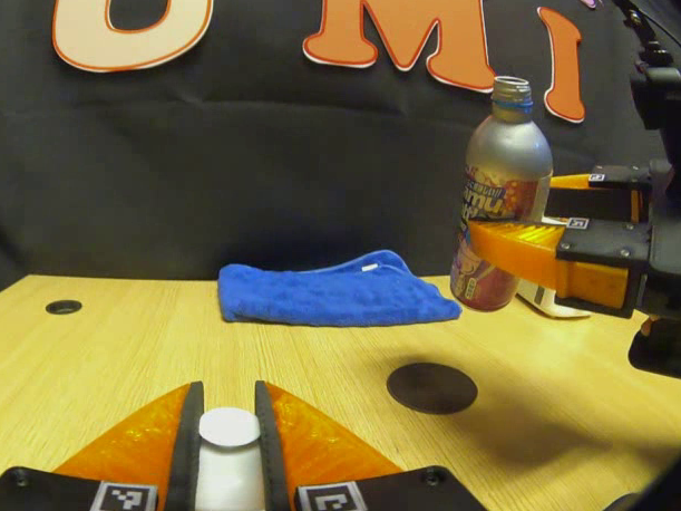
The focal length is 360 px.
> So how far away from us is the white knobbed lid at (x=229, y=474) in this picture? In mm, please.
87 millimetres.
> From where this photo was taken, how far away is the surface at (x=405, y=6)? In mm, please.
443 millimetres.
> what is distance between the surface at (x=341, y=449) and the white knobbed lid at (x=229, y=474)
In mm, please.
36 millimetres.
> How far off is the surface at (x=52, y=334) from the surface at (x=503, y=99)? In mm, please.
528 millimetres.
